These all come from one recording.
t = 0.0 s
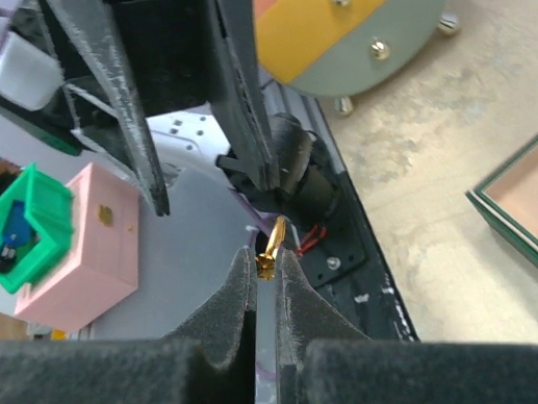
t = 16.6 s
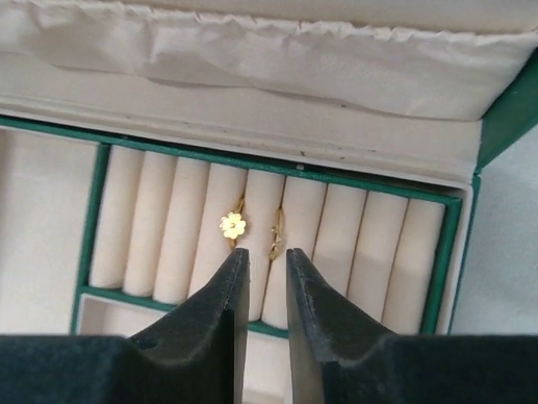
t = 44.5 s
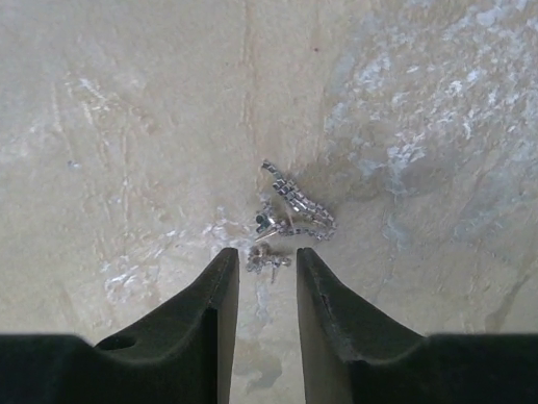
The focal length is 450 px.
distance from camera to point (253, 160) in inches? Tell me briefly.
That's 6.4 in.
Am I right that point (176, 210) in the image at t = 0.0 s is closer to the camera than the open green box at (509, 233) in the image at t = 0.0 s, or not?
no
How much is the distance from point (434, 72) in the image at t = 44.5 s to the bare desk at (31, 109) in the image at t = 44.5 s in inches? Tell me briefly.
That's roughly 5.4 in.
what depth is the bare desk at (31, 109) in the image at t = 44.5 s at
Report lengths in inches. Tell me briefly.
About 6.2 in.
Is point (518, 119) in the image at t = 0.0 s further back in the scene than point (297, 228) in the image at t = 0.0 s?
no
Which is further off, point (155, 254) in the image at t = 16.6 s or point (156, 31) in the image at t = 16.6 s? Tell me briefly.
It would be point (155, 254) in the image at t = 16.6 s.
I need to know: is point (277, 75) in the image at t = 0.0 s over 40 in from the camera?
no
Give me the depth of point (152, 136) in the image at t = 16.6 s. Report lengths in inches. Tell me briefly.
Point (152, 136) in the image at t = 16.6 s sits about 7.3 in away.
